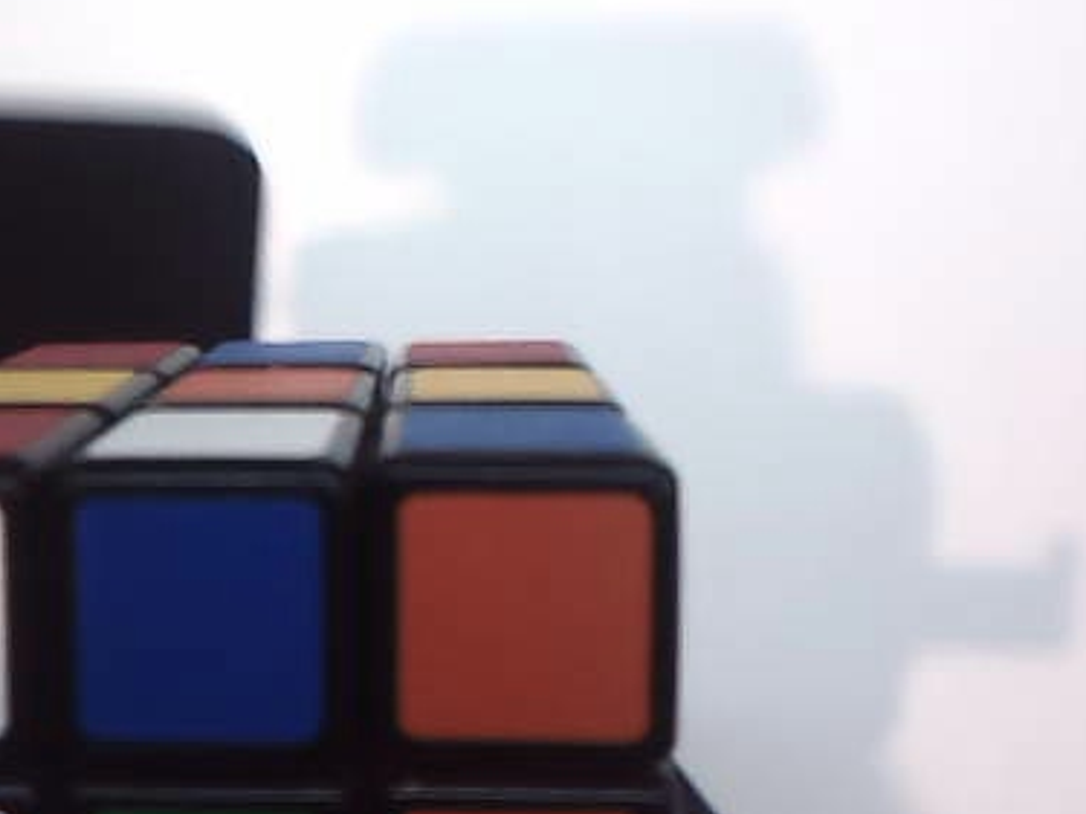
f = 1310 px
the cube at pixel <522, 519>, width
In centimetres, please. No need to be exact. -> 2 centimetres.
